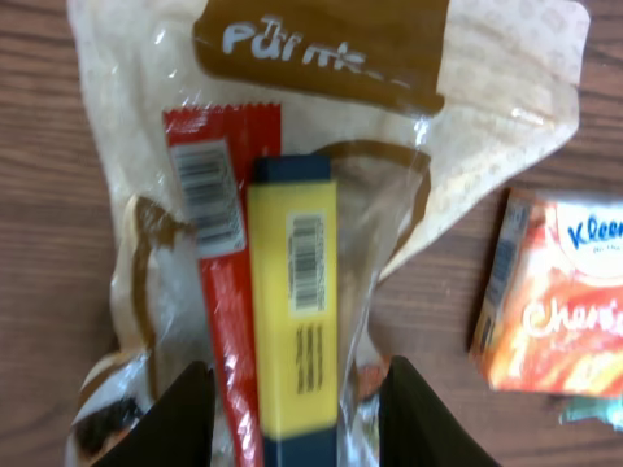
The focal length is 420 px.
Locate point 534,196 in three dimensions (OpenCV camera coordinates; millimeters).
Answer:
(78, -13, 152)

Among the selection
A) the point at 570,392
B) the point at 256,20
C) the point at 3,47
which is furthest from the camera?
the point at 570,392

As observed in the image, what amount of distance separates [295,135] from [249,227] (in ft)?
0.10

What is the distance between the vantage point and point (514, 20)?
0.456ft

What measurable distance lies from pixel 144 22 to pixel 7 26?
65mm

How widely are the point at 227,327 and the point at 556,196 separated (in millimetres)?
119

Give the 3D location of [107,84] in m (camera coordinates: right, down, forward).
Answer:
(-0.062, -0.045, 0.125)

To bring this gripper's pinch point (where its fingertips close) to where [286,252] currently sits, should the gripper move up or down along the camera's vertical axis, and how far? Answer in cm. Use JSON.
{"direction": "up", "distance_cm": 2.9}

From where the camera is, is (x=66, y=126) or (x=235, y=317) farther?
(x=66, y=126)

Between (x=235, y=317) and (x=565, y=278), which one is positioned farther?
(x=565, y=278)

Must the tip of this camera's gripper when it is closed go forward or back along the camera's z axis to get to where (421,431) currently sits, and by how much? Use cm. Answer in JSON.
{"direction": "back", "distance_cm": 3.5}

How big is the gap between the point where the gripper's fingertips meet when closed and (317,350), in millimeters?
31

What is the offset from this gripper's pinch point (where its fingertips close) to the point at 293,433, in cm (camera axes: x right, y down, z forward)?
(0.1, 2.6, 3.0)

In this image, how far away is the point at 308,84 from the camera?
0.12 meters

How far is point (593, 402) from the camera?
173mm

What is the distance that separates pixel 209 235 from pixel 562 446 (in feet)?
0.64

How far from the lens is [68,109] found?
148 mm

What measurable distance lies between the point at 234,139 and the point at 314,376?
2.88 inches

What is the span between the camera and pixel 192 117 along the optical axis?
0.11 m

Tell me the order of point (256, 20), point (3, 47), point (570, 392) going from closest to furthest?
point (256, 20)
point (3, 47)
point (570, 392)

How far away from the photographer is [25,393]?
0.580ft

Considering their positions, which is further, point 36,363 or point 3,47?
point 36,363

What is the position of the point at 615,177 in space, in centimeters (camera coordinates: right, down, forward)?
(11.8, -2.2, 17.0)

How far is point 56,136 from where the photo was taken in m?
0.15

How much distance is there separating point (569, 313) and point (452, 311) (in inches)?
1.68

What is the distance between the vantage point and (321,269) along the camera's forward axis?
12.1cm

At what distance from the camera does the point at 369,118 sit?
0.12 meters
